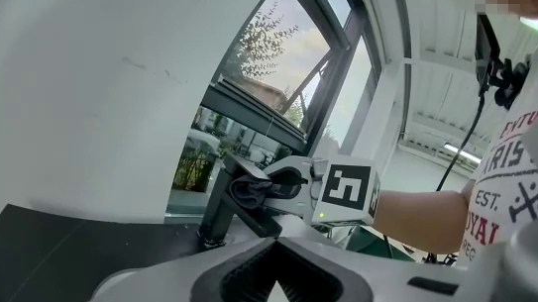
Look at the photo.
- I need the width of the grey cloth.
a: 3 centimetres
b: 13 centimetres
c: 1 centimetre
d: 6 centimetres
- d: 6 centimetres
